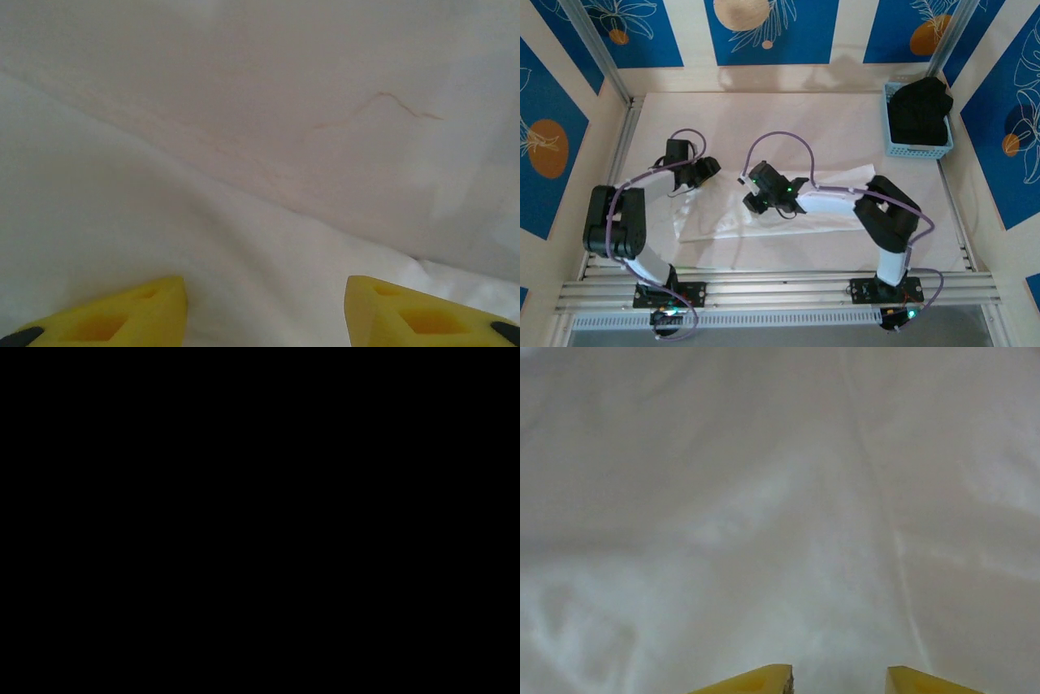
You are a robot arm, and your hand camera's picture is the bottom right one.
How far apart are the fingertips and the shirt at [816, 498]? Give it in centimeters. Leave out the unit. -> 8.2
